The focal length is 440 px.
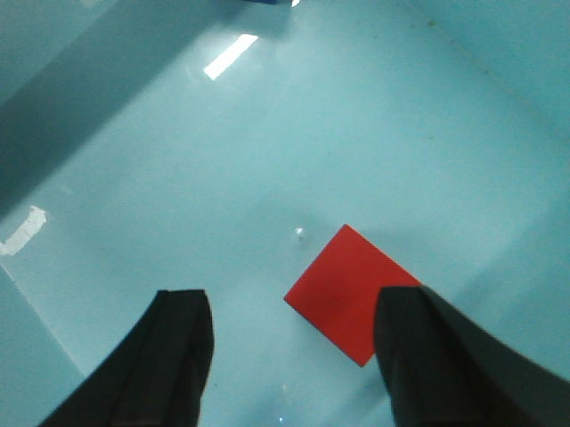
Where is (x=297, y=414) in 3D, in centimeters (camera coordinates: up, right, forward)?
(-9.0, 0.5, 18.2)

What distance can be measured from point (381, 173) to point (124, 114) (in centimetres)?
12.4

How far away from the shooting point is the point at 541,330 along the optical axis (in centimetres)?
18.0

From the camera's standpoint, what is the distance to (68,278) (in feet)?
0.654

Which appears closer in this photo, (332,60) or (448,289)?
(448,289)

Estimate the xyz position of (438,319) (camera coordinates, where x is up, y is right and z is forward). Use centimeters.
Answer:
(-2.5, 3.1, 9.0)

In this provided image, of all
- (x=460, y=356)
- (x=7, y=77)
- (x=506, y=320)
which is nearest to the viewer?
(x=460, y=356)

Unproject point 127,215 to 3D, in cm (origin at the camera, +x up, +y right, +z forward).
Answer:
(-0.8, -7.2, 20.2)

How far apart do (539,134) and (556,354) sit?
92 mm

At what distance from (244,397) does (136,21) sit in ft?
0.596

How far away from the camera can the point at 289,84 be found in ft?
0.676

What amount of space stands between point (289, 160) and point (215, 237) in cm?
4.8

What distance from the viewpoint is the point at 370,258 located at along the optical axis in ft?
0.520

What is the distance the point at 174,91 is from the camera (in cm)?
21.0

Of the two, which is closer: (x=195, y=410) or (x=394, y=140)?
(x=195, y=410)

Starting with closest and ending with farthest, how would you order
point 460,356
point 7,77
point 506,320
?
point 460,356, point 506,320, point 7,77

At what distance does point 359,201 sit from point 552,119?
88 mm

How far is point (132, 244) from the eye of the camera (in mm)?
200

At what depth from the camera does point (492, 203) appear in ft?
0.623

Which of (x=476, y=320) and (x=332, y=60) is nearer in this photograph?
(x=476, y=320)

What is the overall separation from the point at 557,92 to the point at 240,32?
13.9 cm

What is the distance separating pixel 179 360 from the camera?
81 millimetres

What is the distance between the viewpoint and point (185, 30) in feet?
0.703
